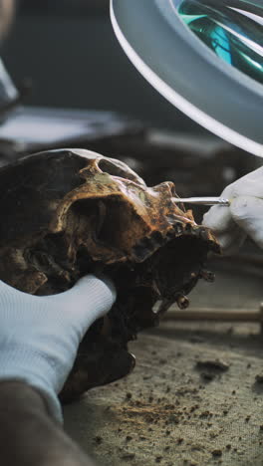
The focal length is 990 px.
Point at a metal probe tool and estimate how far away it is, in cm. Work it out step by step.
Location: (203, 200)
Edge pixels: (172, 199), (229, 202)
Size in the image = √((229 − 172)² + (202 − 199)²) = 57 px
Real size ≈ 3.5 cm
Depth = focal length × real size / size in the image = 990 × 3.5 / 57 = 60.8 cm
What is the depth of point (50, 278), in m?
0.573
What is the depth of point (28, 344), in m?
0.507
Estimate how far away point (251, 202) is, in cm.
60.0
